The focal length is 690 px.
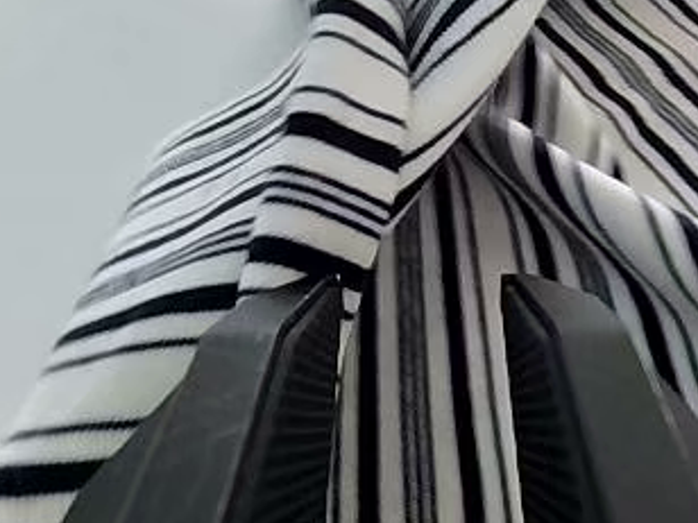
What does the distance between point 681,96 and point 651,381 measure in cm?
11.5

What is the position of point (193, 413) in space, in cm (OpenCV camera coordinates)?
(-1.5, 1.5, 6.9)

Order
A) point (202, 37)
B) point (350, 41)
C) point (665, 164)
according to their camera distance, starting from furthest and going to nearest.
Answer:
point (202, 37) → point (665, 164) → point (350, 41)

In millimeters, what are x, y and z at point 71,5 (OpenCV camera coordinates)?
(-80, -74, 210)

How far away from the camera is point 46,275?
5.95 inches

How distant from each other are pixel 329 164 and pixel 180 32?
0.11 metres

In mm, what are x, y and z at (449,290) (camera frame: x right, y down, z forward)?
(20, 6, 135)

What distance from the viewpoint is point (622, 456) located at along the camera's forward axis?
2.39 inches

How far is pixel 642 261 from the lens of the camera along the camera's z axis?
123mm

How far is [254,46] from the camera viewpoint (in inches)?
7.49

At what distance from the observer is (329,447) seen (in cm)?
9.2

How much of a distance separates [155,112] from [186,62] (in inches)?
0.79

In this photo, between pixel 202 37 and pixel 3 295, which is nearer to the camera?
pixel 3 295

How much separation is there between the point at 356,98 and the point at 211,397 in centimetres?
5.8

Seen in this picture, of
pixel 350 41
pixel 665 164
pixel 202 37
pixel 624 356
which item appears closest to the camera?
pixel 624 356

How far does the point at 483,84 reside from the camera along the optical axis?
11.8 centimetres

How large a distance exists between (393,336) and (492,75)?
0.05 metres

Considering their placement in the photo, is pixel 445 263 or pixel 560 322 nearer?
pixel 560 322

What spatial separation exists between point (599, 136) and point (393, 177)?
0.06 m

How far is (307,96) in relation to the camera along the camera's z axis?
109 mm

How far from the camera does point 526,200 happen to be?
5.59 inches

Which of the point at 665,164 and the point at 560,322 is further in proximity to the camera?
the point at 665,164

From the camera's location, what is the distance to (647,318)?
0.12 metres
